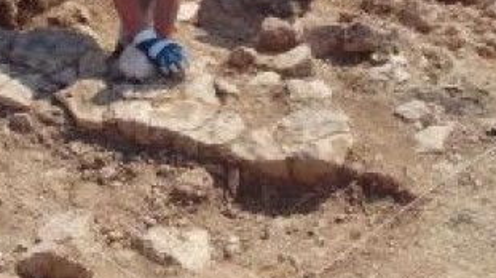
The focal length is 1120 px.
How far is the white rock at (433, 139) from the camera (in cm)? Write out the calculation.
Edges: (414, 136), (450, 136)
Physical size: about 13.8 cm
Size in the image = 450 - 414 = 36 px
Distance = focal length * physical size / size in the image = 1120 * 13.8 / 36 = 429.3 cm
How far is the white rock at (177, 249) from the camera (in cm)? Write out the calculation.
Edges: (133, 244), (212, 249)
Physical size: about 26.2 cm
Size in the image = sqrt((212 - 133)^2 + (249 - 244)^2) = 79 px
Distance = focal length * physical size / size in the image = 1120 * 26.2 / 79 = 371.4 cm
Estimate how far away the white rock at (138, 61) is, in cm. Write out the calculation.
Edges: (122, 49), (155, 78)
Physical size: about 16.8 cm
Size in the image = sqrt((155 - 122)^2 + (78 - 49)^2) = 44 px
Distance = focal length * physical size / size in the image = 1120 * 16.8 / 44 = 427.6 cm
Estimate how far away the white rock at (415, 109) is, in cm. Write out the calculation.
Edges: (395, 114), (430, 108)
Physical size: about 14.3 cm
Size in the image = sqrt((430 - 395)^2 + (114 - 108)^2) = 36 px
Distance = focal length * physical size / size in the image = 1120 * 14.3 / 36 = 444.9 cm
